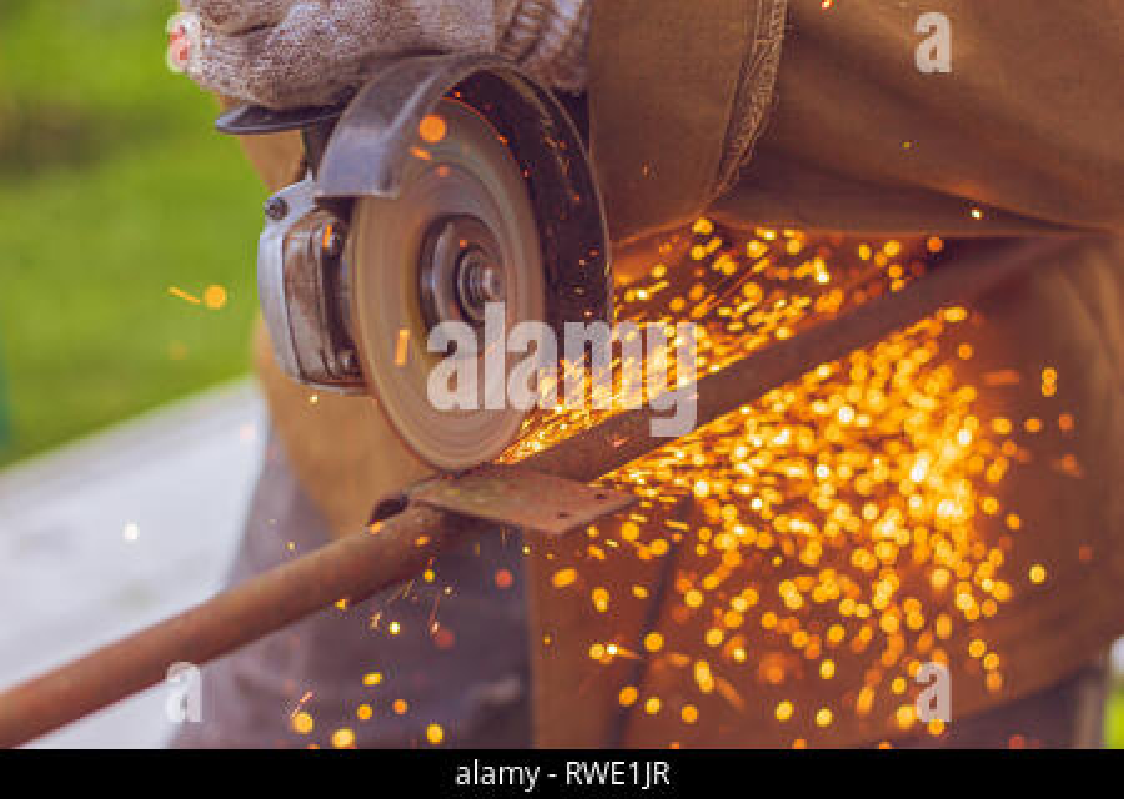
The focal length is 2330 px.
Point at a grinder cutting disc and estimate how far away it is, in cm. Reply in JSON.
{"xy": [443, 280], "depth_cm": 79.2}
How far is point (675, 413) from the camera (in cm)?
86.2
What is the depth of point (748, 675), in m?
1.01
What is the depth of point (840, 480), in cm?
98.2
